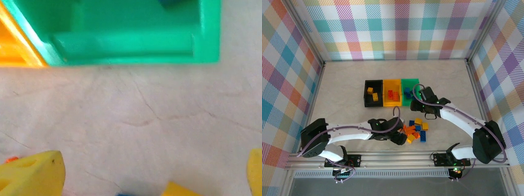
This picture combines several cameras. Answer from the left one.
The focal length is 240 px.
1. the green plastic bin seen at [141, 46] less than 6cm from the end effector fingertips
no
